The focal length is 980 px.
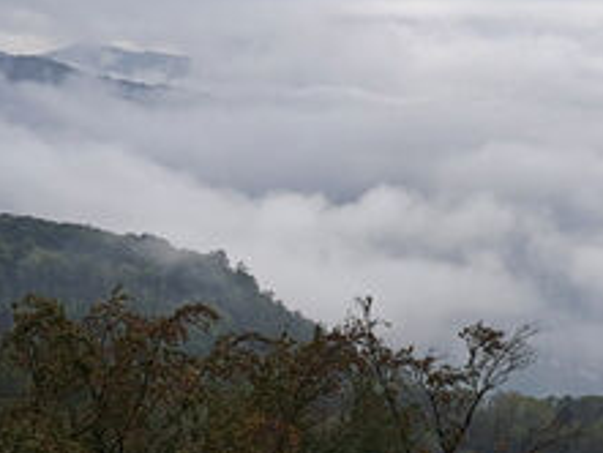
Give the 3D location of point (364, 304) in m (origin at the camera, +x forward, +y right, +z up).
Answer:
(15.90, 1.02, -1.26)

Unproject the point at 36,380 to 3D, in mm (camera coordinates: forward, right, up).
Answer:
(14217, -3762, -2196)

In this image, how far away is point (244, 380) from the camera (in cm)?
1645

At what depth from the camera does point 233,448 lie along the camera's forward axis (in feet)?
46.3

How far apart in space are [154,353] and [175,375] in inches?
17.5

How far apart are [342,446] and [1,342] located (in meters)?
7.12

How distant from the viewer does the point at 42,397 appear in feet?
47.3

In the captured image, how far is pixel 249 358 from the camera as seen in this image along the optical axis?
1532 centimetres

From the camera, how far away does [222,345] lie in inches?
587

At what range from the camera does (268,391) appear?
15.3 meters

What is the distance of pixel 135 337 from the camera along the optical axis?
1396cm

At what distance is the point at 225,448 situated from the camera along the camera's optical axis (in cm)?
1409

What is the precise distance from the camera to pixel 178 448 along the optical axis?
1457 cm

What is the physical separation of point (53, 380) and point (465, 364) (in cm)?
667

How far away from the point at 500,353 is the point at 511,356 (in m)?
0.26

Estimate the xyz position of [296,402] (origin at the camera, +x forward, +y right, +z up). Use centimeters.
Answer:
(1529, -8, -271)
